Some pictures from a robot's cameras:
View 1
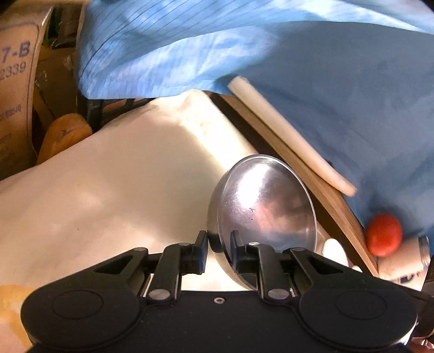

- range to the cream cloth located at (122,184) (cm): 16.8
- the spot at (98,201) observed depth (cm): 14.7
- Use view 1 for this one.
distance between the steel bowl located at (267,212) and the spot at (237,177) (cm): 4.7
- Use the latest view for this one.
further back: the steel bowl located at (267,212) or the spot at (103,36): steel bowl located at (267,212)
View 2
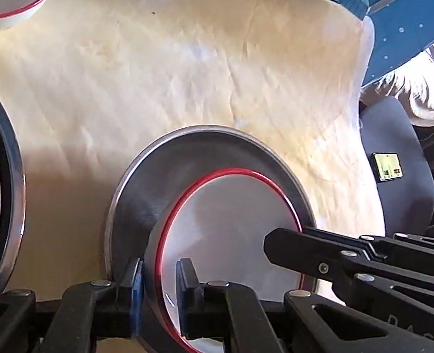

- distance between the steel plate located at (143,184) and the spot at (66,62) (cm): 11.0
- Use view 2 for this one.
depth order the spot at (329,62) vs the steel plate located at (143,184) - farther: spot at (329,62)
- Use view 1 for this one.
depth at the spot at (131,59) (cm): 12.1
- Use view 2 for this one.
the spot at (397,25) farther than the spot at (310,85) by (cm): 10.3
